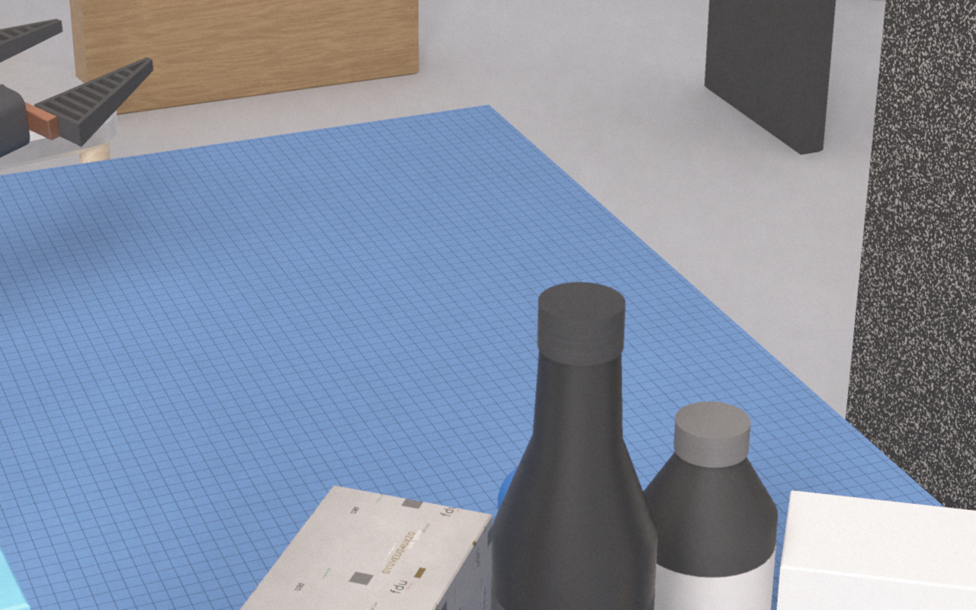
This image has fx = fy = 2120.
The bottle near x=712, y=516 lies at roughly 83.4 cm from the camera.
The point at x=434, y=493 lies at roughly 104.9 cm from the camera.
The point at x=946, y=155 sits 159.0 cm from the camera.
